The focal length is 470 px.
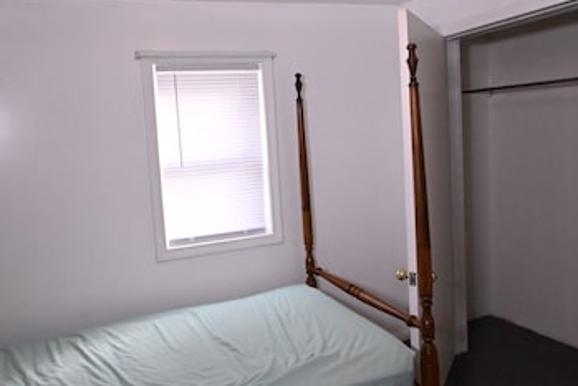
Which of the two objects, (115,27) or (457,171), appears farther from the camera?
(457,171)

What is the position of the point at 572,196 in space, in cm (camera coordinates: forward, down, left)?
(314, 1, -180)

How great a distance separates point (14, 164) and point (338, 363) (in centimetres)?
185

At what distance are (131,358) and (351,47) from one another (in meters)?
2.26

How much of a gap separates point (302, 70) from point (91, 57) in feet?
4.10

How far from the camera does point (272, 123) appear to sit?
9.47ft

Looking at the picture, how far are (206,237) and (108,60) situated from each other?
1.15m

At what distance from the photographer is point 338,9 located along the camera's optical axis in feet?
9.94

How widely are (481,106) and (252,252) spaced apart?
1.99 meters

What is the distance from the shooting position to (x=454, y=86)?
9.80 feet

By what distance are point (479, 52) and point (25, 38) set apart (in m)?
2.93

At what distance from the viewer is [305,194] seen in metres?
2.91

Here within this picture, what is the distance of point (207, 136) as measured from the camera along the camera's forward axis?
2.78 meters

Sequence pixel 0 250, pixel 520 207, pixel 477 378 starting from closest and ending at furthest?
pixel 0 250 < pixel 477 378 < pixel 520 207

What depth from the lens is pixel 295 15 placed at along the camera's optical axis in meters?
2.92

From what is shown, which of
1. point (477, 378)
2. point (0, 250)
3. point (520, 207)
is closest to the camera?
point (0, 250)

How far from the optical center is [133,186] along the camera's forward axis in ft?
8.51

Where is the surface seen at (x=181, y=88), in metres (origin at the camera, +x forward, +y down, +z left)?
(2.69, -0.61, 0.63)

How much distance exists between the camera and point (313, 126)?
302 centimetres

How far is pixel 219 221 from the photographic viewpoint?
2869mm

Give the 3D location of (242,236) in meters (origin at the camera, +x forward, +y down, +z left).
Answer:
(2.92, 0.26, 0.29)

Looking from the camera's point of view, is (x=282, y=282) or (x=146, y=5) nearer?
(x=146, y=5)

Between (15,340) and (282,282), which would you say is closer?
(15,340)
